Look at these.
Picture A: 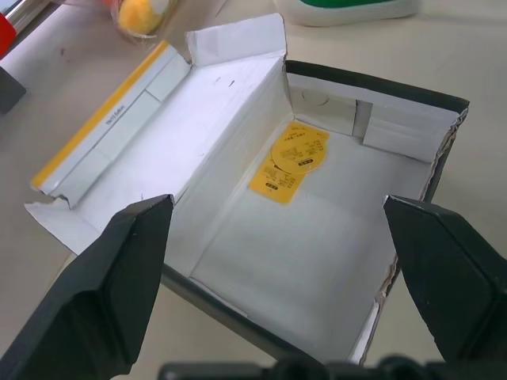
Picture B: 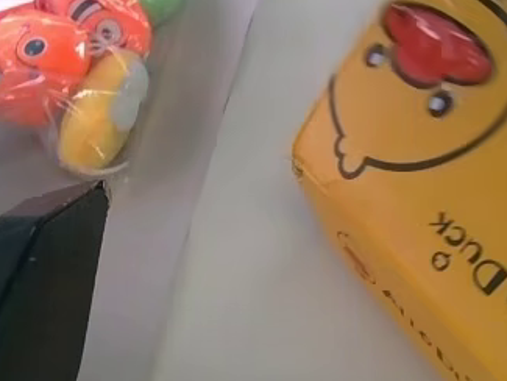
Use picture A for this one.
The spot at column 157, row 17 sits 35.0 cm from the camera.
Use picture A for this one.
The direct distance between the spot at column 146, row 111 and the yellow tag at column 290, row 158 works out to 12.3 cm.
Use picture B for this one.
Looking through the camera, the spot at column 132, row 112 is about 40.3 cm away.
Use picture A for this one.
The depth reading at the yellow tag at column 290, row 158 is 26.1 cm.
